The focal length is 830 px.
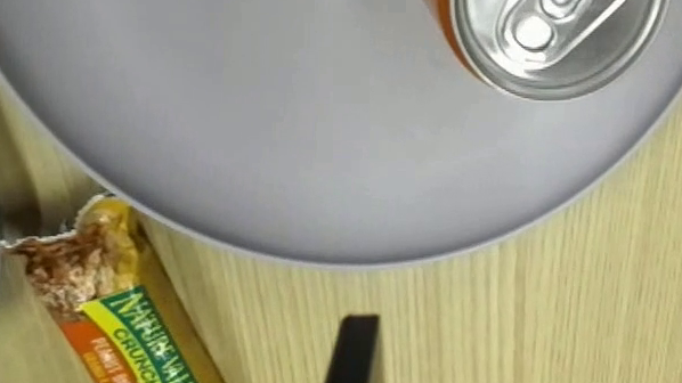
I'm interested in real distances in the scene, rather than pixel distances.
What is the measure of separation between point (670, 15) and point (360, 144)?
12.5 centimetres

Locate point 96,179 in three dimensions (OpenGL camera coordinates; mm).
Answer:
(-85, 4, -310)

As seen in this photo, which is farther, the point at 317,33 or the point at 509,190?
the point at 509,190

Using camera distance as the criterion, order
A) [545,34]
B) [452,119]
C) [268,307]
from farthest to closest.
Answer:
[268,307] → [452,119] → [545,34]

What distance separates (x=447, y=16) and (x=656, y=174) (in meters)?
0.177

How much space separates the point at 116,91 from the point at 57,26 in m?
0.028

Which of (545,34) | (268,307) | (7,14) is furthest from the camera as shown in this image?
(268,307)

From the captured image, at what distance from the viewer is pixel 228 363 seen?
37.0 centimetres

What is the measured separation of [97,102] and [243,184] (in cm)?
5.8

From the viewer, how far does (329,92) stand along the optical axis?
1.031ft

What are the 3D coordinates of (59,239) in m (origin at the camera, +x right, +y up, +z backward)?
(-0.100, -0.018, -0.317)

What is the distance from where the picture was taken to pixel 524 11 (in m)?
0.196

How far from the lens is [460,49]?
20.2 cm

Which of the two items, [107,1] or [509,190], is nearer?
[107,1]

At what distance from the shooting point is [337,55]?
30.8cm

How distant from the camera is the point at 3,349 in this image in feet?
1.190

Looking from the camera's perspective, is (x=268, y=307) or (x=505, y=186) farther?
(x=268, y=307)

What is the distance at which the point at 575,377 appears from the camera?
38.1cm

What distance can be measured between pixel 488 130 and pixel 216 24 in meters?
0.107

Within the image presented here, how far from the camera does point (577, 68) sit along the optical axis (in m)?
0.204

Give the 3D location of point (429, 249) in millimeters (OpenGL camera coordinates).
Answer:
(36, -23, -335)

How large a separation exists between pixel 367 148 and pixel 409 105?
24mm

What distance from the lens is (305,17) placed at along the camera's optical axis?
11.89 inches
